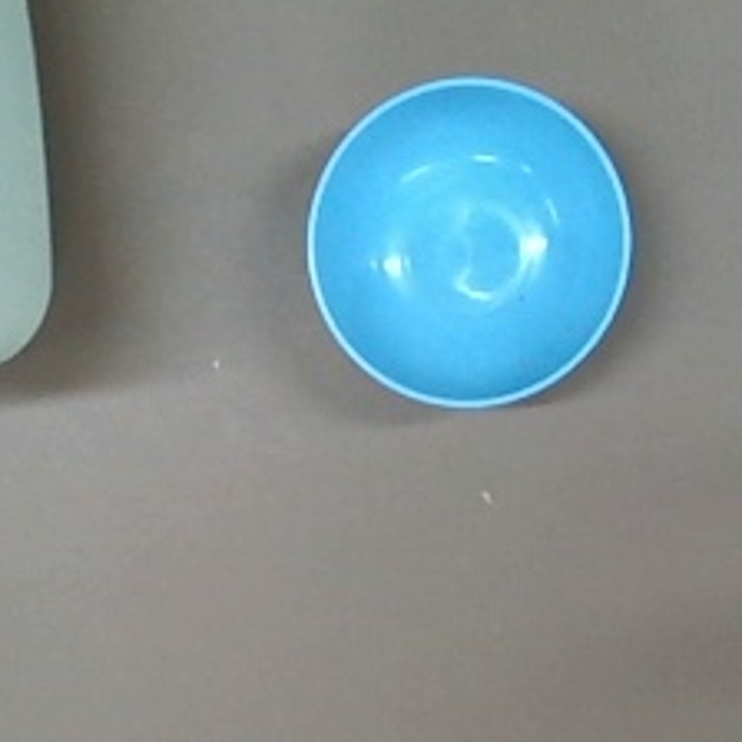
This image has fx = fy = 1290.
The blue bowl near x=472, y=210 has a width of 13.6cm.
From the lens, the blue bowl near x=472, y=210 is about 56.4cm away.
